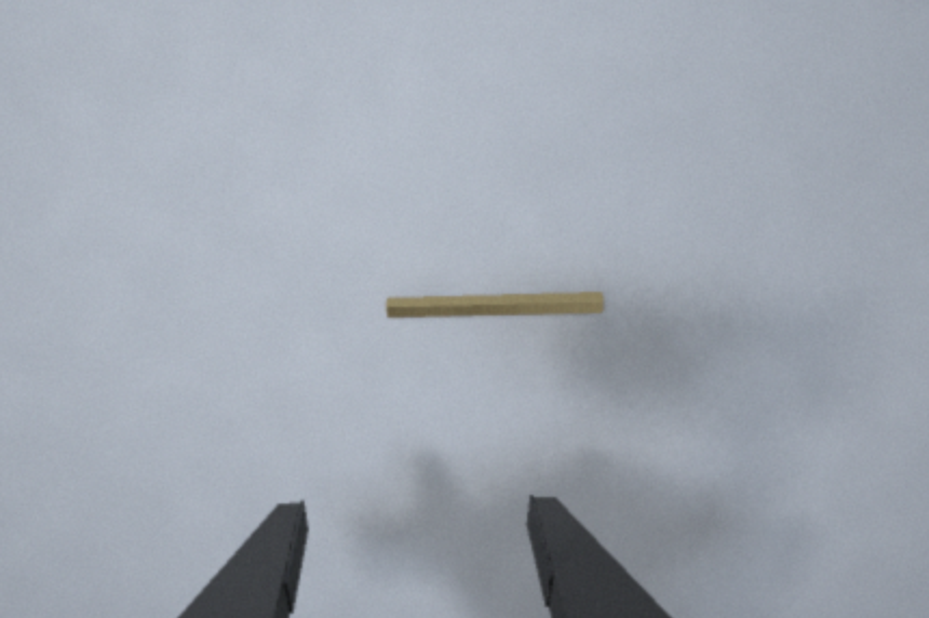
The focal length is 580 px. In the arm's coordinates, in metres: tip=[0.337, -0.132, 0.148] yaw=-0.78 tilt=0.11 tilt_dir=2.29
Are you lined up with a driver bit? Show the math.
Driver bit: pixel (495, 305)
Spot straight below the gripper: (440, 333)
Offset right in the picture ≈ 0.016 m
Offset up in the picture ≈ 0.013 m
Picture right, in the arm's axes = (cos(yaw), sin(yaw)) = (cos(-0.78), sin(-0.78)) = (0.711, -0.703)
Picture up, in the arm's axes = (-sin(yaw), cos(yaw)) = (0.703, 0.711)
Move = offset right * picture right + offset up * picture up = 0.016 * (0.711, -0.703) + 0.013 * (0.703, 0.711) = (0.021, -0.002) m
Goal = tip + move = (0.337, -0.132) + (0.021, -0.002) = (0.358, -0.134) m
Length of the move = sqrt(0.021^2 + (-0.002)^2) = 0.021 m
Lined up (within 0.02 m)? 0.021 >= 0.02, so no
